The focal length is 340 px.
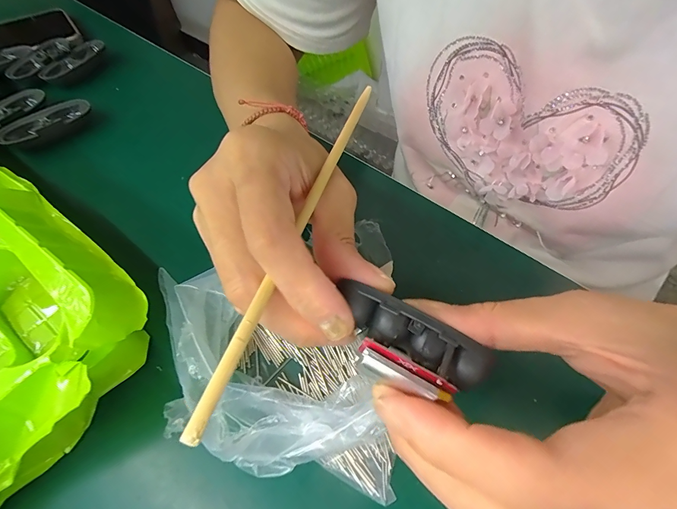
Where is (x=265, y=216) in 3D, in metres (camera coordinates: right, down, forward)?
(-0.024, -0.013, 0.112)

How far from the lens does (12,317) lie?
175 millimetres

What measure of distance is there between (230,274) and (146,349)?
0.10m

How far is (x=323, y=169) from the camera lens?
0.16 m

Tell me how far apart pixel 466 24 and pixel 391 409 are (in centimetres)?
20.4

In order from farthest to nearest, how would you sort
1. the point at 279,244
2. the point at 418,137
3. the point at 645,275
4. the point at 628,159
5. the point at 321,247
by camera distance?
the point at 645,275 → the point at 418,137 → the point at 628,159 → the point at 321,247 → the point at 279,244

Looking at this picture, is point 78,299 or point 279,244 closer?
point 279,244

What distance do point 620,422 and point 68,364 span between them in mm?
190

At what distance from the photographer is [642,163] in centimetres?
17.8

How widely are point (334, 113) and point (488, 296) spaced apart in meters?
0.85

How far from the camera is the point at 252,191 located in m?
0.12

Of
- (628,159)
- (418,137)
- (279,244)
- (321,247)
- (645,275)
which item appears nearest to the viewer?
(279,244)

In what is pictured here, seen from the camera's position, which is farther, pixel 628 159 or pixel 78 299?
pixel 628 159

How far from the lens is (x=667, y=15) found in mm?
143

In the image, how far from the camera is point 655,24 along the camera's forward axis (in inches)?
5.75

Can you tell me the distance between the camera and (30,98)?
29.0 centimetres

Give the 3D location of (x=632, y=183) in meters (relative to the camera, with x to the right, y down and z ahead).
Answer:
(0.159, -0.038, 0.185)

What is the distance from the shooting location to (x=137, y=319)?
16.4 centimetres

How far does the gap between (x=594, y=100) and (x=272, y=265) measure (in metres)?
0.18

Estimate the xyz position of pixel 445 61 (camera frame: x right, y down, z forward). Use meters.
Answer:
(0.065, -0.118, 0.210)

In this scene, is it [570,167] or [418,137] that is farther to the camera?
[418,137]

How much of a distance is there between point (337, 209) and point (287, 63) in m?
0.20

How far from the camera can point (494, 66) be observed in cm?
19.8
